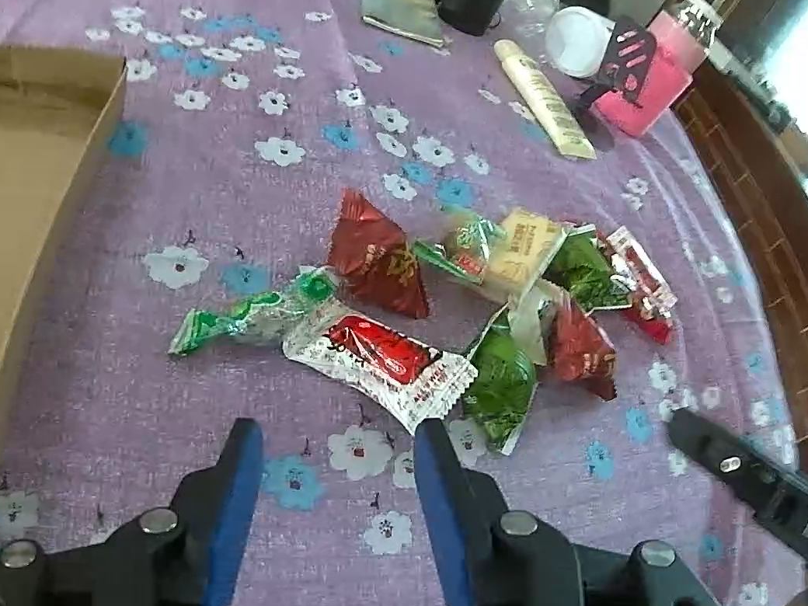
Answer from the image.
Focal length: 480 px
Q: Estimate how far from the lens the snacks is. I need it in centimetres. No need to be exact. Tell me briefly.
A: Roughly 22 centimetres from the viewpoint.
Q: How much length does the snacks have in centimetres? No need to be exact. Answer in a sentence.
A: It's 6 centimetres long.
